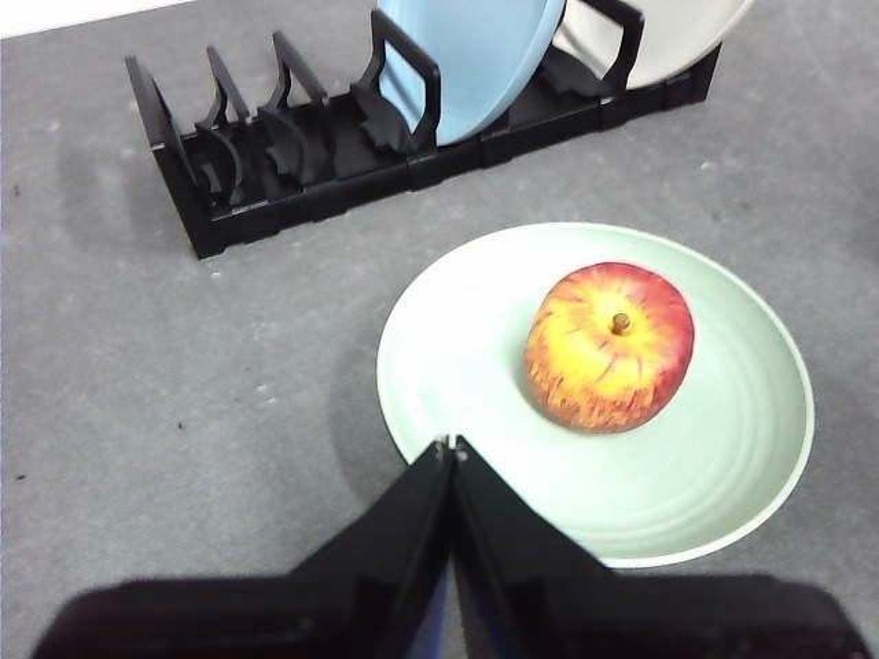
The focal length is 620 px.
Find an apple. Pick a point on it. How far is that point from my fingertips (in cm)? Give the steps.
Where the fingertips would meet: at (449, 456), depth ≈ 13.3 cm
Apple: at (609, 349), depth ≈ 25.0 cm
Ahead = object depth − fingertip depth = 25.0 − 13.3 = 11.7 cm
Right of the fingertips ≈ 6.4 cm
Down from the fingertips ≈ -1.9 cm
Distance = √(ahead² + right² + down²) = √(11.7² + 6.4² + (-1.9)²) = 13.5 cm
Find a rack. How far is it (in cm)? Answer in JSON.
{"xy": [249, 177], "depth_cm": 40.8}
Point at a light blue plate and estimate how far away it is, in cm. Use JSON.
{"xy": [486, 44], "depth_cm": 40.4}
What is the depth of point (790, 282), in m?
0.365
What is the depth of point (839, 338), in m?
0.336
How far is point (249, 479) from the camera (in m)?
0.288
